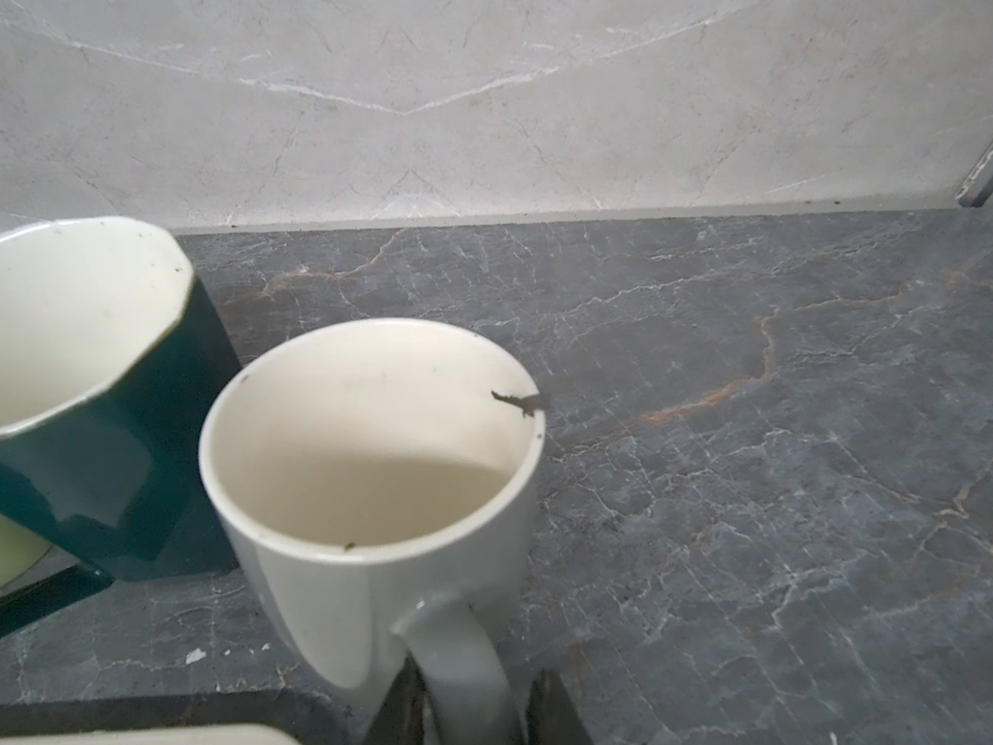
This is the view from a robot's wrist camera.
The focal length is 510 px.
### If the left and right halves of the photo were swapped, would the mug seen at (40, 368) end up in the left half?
no

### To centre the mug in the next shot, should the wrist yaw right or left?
left

